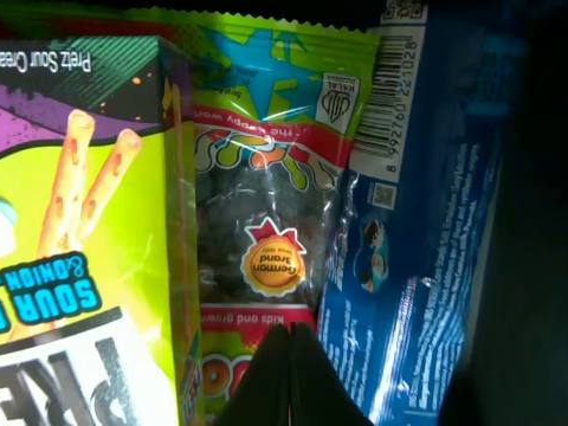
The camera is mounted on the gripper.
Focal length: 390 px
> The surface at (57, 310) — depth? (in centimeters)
The depth is 9.1 centimeters.
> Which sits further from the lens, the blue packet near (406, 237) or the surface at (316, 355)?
Looks like the blue packet near (406, 237).
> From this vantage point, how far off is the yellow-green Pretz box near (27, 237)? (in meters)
The depth is 0.087 meters.
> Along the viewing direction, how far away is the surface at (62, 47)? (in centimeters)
Its depth is about 8.0 centimeters.
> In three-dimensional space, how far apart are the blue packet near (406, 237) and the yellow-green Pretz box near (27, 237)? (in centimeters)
Close to 9.1 centimeters.
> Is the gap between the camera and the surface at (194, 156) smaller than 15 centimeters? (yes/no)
Yes.
